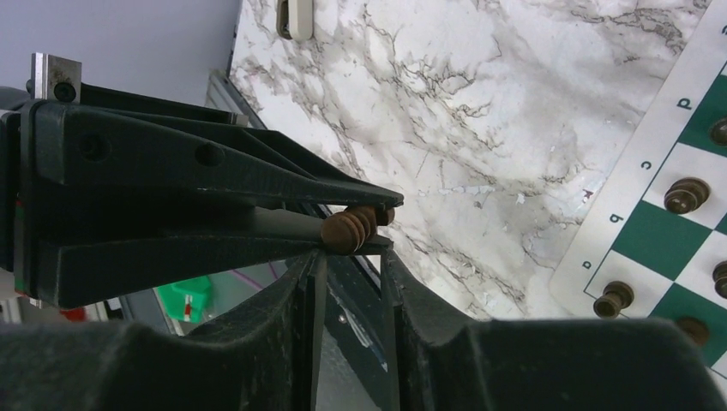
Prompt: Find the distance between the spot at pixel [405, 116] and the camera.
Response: 35.1 centimeters.

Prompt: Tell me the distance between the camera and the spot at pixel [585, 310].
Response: 26.1 centimeters.

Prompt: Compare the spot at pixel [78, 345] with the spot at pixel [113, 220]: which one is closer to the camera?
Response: The spot at pixel [78, 345].

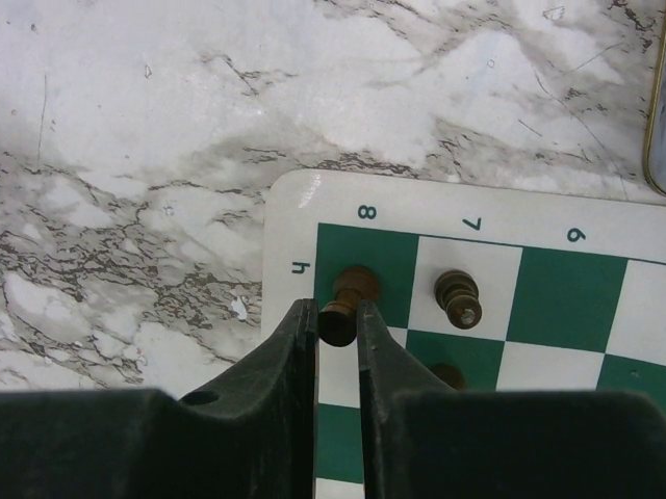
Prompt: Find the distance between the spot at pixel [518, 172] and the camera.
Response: 15.4 centimeters.

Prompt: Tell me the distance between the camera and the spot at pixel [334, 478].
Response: 19.3 centimeters.

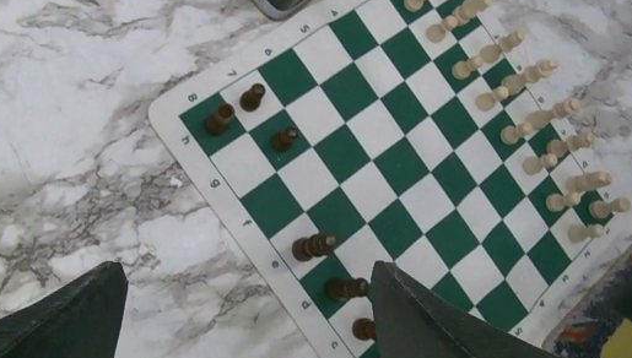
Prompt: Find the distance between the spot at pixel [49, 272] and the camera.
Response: 32.7 centimeters.

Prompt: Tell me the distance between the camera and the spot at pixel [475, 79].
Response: 50.0 centimeters.

